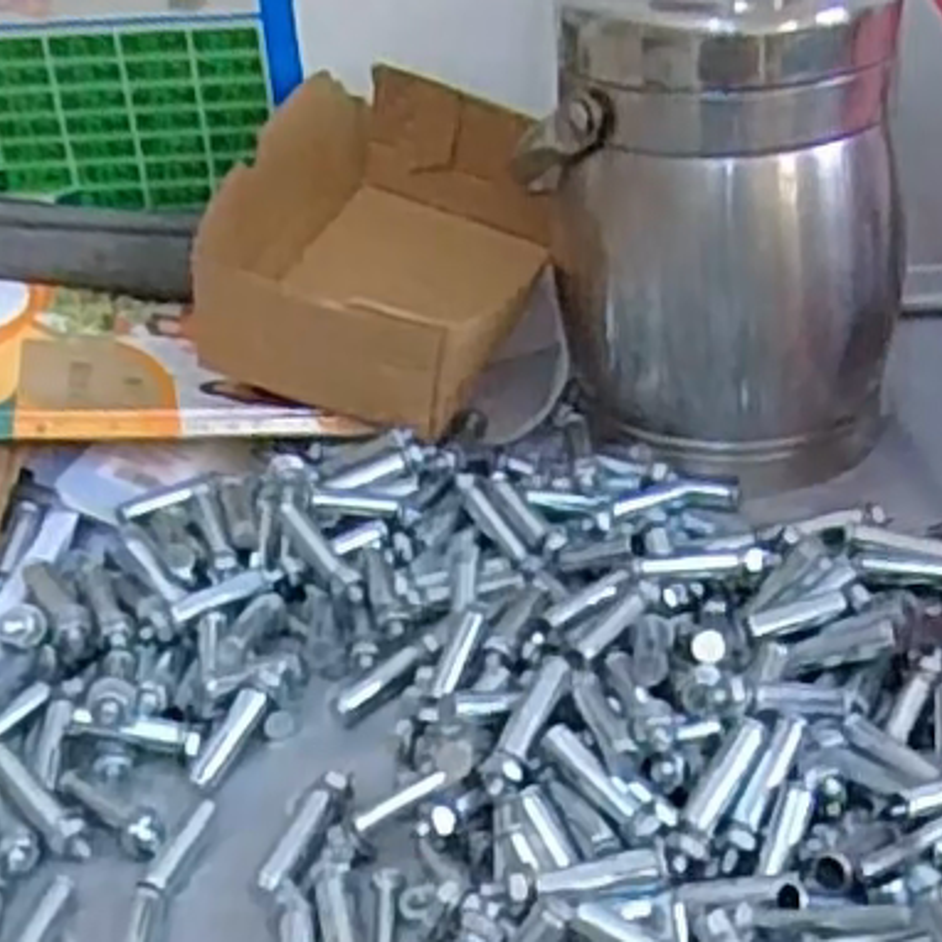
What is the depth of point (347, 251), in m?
0.67
